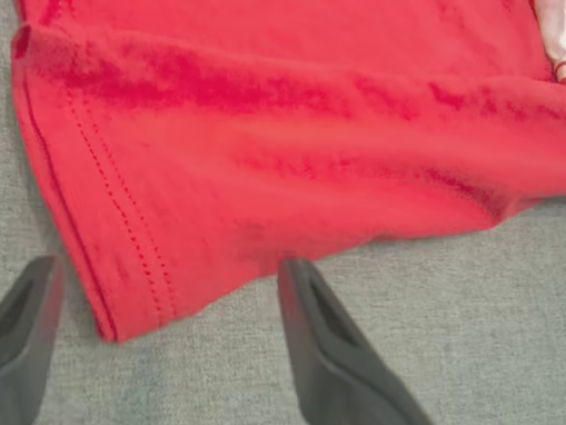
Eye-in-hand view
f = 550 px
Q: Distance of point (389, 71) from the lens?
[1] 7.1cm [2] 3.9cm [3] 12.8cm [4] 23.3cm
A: 4
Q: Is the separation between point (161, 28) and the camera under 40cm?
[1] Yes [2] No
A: 1
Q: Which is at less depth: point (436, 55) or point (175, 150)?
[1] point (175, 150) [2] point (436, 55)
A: 1
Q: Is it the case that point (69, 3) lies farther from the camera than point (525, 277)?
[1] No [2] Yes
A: 1
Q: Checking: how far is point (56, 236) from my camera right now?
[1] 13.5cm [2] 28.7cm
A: 1
